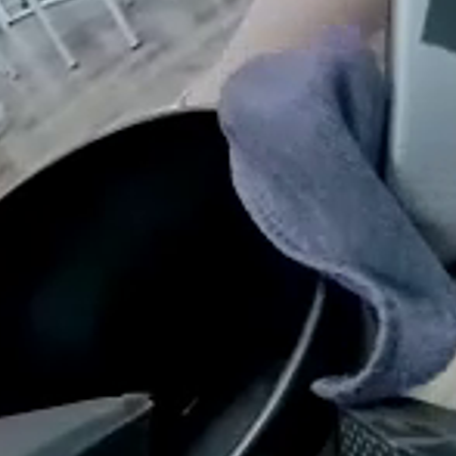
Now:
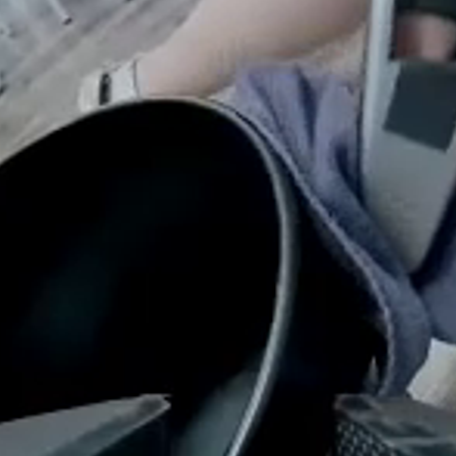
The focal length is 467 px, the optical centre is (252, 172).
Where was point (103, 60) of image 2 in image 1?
[110, 106]
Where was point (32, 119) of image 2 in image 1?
[39, 155]
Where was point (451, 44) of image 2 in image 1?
moved
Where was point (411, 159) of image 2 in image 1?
moved
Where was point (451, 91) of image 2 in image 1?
moved
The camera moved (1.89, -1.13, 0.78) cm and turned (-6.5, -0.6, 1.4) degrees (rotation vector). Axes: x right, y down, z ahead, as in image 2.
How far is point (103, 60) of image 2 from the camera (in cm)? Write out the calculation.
In image 1: (110, 106)
Lens distortion: too large to triangulate
Estimated depth: about 114.6 cm
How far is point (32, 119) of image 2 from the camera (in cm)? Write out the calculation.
In image 1: (39, 155)
Lens distortion: too large to triangulate
Estimated depth: about 107.8 cm
